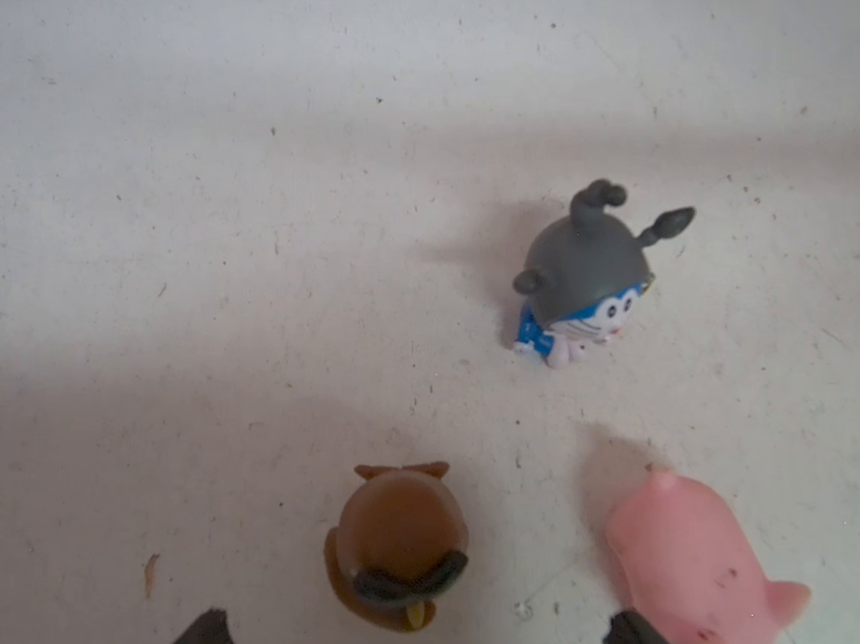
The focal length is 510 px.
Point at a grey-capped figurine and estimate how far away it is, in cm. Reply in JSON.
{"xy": [583, 280], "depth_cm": 11.6}
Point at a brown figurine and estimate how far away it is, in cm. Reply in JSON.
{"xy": [395, 547], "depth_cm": 9.8}
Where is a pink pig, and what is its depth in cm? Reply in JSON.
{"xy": [706, 595], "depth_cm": 11.4}
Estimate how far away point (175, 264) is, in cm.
15.0
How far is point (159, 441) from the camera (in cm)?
13.7
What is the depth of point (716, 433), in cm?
15.1
